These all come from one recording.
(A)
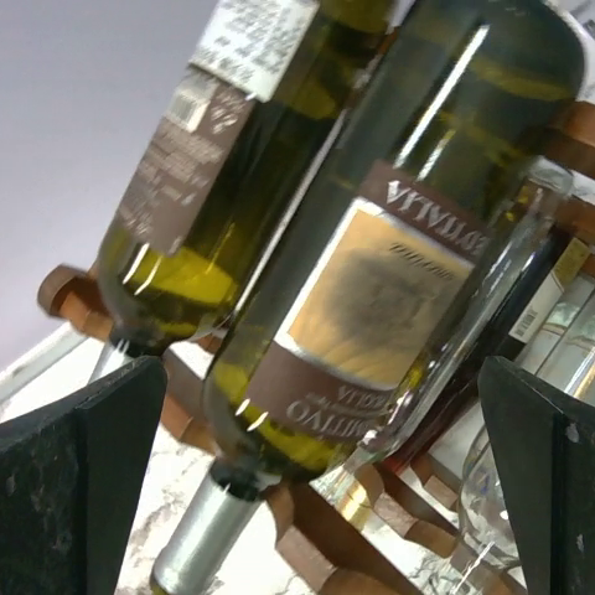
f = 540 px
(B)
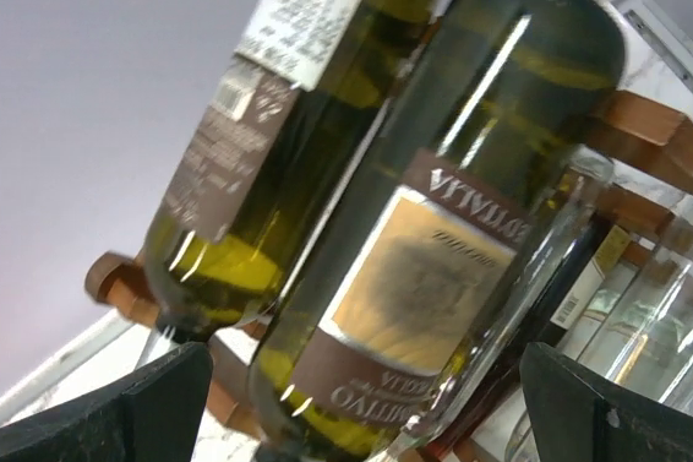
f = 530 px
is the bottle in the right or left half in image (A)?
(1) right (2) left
1
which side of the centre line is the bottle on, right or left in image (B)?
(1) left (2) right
2
